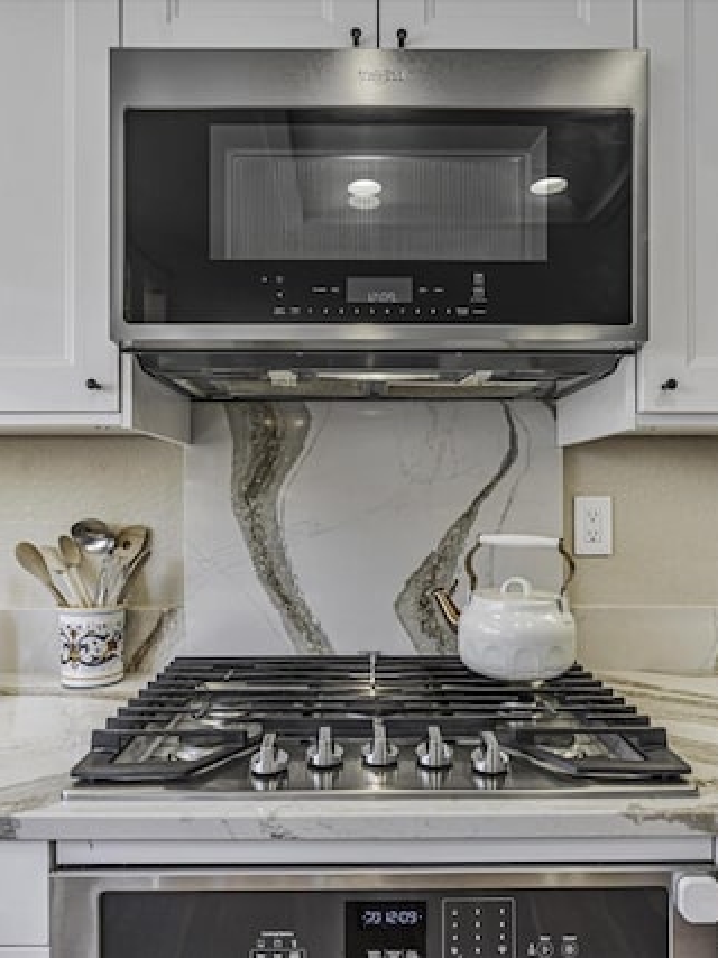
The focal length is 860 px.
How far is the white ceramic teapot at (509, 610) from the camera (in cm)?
132.9
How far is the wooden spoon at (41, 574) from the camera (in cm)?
164.9
